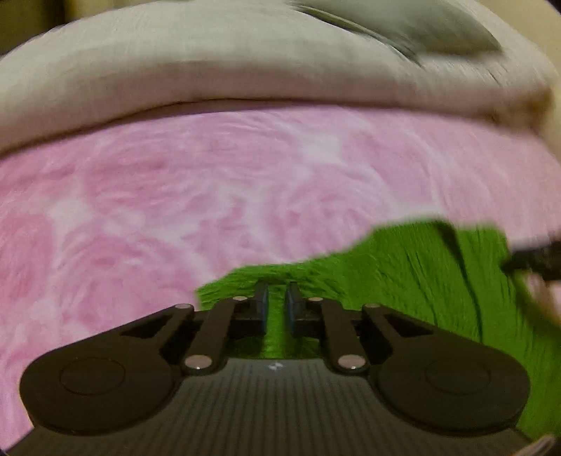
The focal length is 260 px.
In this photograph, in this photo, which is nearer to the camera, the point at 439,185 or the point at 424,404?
the point at 424,404

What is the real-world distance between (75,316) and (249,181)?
7.16 inches

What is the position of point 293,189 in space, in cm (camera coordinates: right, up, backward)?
(1.6, 3.0, -22.8)

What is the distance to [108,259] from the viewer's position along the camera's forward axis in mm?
167

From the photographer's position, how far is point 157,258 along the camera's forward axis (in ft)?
0.57

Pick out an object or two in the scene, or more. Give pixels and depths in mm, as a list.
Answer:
- folded beige quilt [210, 77]: 278 mm
- bright green fuzzy garment [403, 274]: 177 mm

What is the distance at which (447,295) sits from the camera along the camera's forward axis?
0.17 m

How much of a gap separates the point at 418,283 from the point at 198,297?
0.16m

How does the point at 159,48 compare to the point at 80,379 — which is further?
the point at 159,48

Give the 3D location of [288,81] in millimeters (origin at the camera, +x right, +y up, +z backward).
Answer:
(18, 187, -309)

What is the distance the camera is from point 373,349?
7.4 centimetres

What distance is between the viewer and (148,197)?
0.671 ft

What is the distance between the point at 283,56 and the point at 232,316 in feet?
1.02

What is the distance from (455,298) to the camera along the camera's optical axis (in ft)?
0.55

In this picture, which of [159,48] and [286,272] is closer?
[286,272]

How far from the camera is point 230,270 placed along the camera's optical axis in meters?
0.18

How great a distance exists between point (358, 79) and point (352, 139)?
0.396 ft

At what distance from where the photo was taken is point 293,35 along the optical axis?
0.28 meters
